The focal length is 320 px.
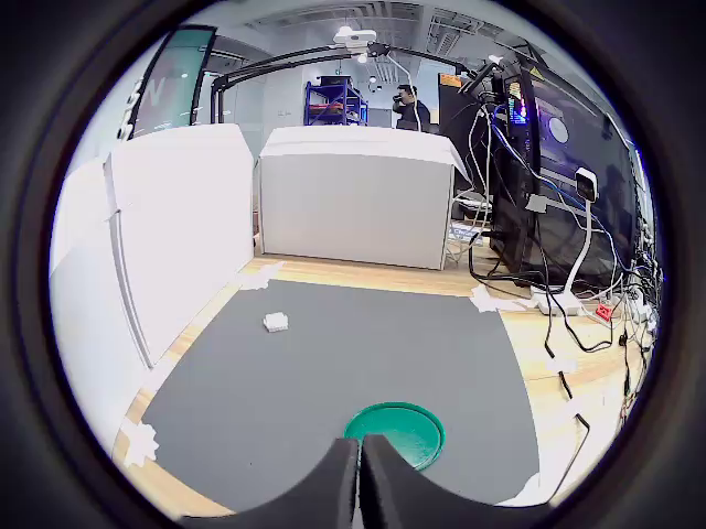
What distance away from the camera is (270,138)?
1.708 ft

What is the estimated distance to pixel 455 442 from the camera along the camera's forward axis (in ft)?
0.700

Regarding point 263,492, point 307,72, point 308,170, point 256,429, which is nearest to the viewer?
point 263,492

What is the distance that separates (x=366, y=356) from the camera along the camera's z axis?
0.330 metres

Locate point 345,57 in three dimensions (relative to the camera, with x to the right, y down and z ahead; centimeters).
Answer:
(-2.0, -41.0, 43.5)

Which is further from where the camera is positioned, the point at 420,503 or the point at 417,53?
the point at 417,53

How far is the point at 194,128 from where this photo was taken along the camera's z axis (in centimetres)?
31.4

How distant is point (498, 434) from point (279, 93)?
4.832 m

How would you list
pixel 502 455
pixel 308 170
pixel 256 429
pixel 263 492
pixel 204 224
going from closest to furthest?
pixel 263 492 < pixel 502 455 < pixel 256 429 < pixel 204 224 < pixel 308 170

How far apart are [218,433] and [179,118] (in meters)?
3.304

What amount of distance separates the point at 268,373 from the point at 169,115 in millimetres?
3141

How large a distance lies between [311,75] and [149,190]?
480.8 centimetres

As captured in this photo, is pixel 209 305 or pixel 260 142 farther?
pixel 260 142

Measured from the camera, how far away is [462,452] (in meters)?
0.201

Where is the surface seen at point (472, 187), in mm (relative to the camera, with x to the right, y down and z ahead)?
(228, -169, 556)

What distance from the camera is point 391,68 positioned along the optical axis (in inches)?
170.76

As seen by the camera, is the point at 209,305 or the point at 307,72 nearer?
the point at 209,305

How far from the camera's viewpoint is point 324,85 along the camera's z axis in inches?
147.48

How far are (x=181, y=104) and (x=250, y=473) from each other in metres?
3.399

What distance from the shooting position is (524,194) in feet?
1.456

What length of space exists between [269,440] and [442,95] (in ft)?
2.485

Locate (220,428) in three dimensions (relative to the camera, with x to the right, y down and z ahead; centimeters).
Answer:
(-12.3, 14.0, 21.6)

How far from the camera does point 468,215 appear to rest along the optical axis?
880mm
